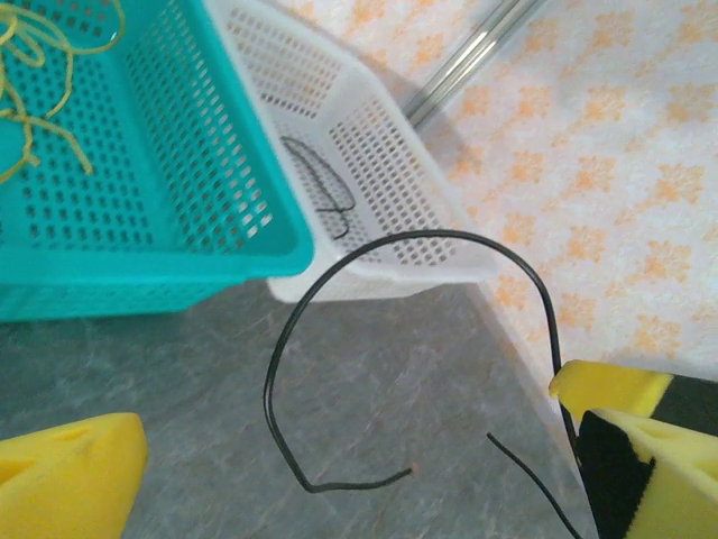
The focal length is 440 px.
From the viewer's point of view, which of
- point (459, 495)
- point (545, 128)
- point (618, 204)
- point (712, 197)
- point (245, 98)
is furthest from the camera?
point (545, 128)

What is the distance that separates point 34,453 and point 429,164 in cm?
49.9

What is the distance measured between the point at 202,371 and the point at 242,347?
0.039 metres

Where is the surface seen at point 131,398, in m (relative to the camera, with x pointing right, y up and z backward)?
(-0.130, -0.075, -0.257)

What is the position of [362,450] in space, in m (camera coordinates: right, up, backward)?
(0.007, -0.142, -0.347)

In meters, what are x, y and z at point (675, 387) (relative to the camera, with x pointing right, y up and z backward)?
(0.103, -0.038, -0.140)

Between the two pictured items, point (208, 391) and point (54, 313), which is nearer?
point (54, 313)

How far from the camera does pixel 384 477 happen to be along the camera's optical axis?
1.131 feet

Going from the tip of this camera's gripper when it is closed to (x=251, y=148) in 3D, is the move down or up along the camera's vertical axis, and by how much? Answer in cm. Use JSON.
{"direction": "up", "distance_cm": 11.9}

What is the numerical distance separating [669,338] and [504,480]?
281mm

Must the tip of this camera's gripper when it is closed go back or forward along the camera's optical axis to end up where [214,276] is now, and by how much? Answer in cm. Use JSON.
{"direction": "forward", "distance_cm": 11.7}

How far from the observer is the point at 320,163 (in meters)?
0.561

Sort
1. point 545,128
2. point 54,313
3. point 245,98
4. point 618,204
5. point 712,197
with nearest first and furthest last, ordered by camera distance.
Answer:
point 54,313, point 245,98, point 712,197, point 618,204, point 545,128

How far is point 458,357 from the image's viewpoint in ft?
1.706

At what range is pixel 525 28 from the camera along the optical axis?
0.651m

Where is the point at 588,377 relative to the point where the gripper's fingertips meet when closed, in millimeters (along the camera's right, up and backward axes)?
(86, -5, -69)

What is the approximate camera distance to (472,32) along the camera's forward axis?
674 mm

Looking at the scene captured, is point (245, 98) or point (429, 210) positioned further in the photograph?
point (429, 210)

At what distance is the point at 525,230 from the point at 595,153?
0.136 meters

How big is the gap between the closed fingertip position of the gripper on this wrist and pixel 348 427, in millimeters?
273

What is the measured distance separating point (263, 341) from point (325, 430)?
0.083 m

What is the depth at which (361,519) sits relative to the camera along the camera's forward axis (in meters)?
0.310

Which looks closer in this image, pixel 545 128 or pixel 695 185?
pixel 695 185

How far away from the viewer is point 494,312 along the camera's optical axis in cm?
67.3

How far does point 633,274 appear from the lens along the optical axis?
0.559 meters

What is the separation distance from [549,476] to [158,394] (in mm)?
443

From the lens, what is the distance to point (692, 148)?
52.1 cm
